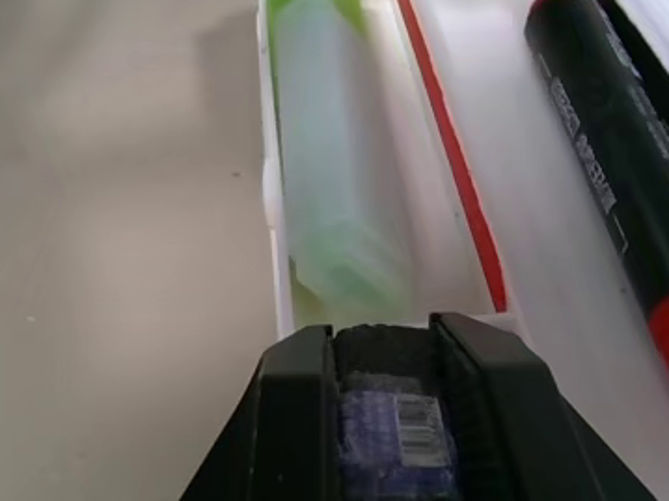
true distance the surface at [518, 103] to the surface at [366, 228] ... 69 mm
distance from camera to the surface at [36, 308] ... 162 mm
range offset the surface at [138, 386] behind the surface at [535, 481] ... 84 mm
